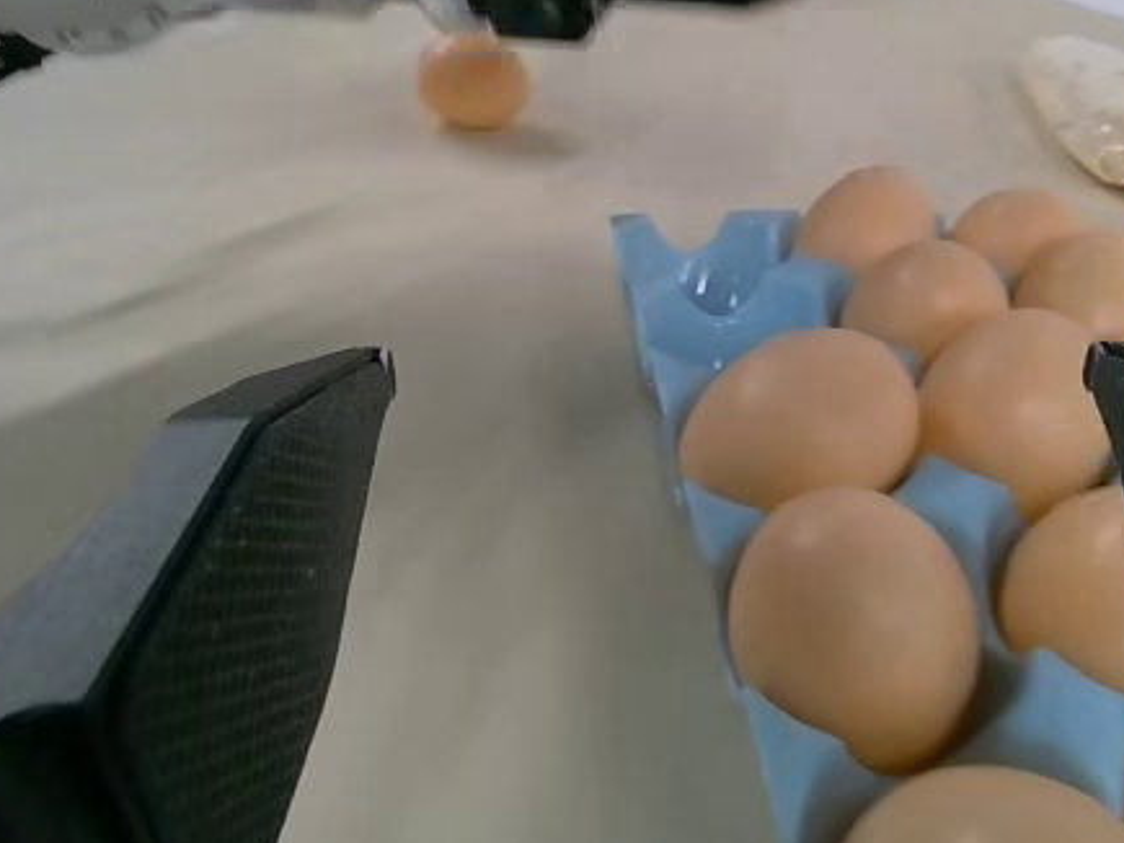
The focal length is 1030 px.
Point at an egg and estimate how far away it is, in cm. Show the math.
Position in the image: (853, 611)
Edge pixels: (750, 546), (970, 692)
Size in the image = sqrt((970 - 750)^2 + (692 - 546)^2) = 264 px
Real size: about 4.2 cm
Distance from the camera = focal length * real size / size in the image = 1030 * 4.2 / 264 = 16.4 cm
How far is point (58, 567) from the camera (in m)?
0.063
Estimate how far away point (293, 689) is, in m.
0.077
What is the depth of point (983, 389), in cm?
22.2
